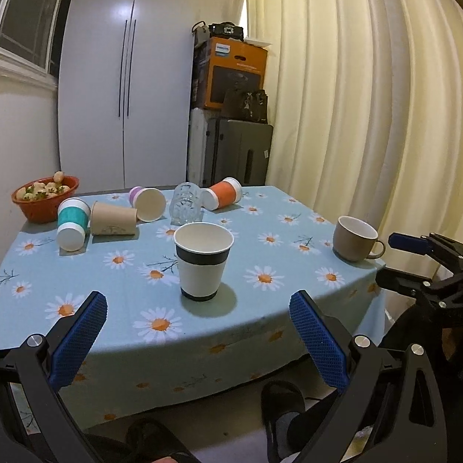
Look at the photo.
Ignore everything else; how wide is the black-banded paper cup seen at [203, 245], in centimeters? 6.1
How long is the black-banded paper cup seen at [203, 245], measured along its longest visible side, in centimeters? 10.5
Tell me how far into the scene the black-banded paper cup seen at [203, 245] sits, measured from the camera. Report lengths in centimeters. 30.2
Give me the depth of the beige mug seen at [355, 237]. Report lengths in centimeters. 36.8
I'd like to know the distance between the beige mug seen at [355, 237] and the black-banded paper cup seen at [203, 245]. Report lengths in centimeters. 30.4
